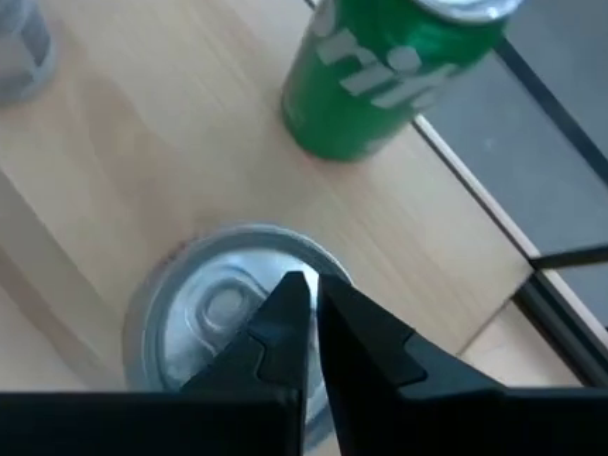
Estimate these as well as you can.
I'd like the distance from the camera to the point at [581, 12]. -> 156.5 centimetres
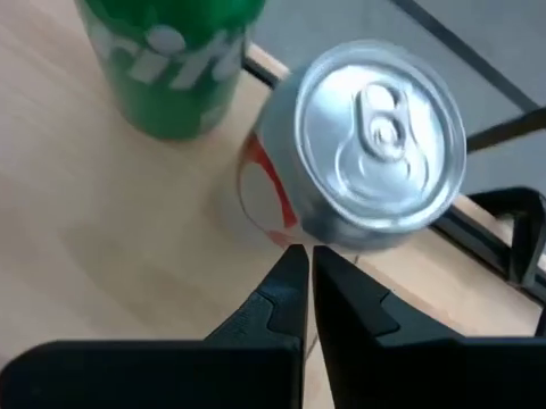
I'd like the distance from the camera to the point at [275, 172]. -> 11.1 centimetres
